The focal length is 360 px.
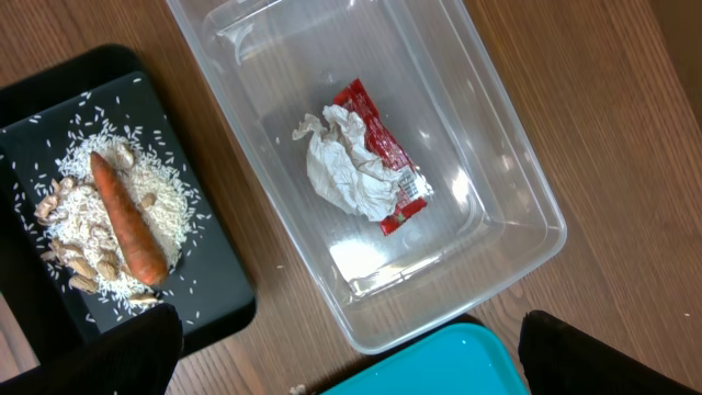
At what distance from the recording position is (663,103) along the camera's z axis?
1.269 feet

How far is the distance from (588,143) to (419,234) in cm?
21.0

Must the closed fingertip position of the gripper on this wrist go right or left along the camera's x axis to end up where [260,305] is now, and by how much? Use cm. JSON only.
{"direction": "left", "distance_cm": 9.0}

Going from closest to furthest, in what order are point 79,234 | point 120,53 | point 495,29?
point 120,53, point 79,234, point 495,29

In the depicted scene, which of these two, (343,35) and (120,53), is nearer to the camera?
(120,53)

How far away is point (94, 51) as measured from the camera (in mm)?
294

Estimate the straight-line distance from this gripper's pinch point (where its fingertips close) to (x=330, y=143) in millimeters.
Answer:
208

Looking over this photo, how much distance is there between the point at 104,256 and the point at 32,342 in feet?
0.27

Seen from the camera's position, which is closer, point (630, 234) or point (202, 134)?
point (202, 134)

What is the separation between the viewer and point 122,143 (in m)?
0.33

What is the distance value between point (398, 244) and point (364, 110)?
0.14 meters

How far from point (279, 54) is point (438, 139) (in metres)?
0.18

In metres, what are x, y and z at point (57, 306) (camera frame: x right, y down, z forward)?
(-0.275, 0.101, 0.328)

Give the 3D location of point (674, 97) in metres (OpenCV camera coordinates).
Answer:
(0.354, -0.112, 0.388)

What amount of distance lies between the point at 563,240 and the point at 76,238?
1.376 feet

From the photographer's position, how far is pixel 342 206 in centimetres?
31.1

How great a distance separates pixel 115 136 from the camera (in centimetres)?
33.3

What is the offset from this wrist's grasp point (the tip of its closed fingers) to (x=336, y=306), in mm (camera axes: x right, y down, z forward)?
(-11, 44, 162)

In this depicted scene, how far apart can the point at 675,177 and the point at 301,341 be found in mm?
443

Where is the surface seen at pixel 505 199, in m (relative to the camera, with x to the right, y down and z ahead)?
(0.148, 0.001, 0.346)

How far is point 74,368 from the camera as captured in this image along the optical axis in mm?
61

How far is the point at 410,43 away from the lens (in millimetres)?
353

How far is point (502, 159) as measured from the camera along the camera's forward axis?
295 mm

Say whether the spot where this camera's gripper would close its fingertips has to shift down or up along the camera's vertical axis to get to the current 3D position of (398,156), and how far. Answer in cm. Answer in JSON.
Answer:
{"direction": "up", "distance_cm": 6.9}

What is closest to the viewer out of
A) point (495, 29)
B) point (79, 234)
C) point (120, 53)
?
point (120, 53)

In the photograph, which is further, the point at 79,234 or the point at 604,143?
the point at 604,143

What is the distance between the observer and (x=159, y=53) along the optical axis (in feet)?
1.11
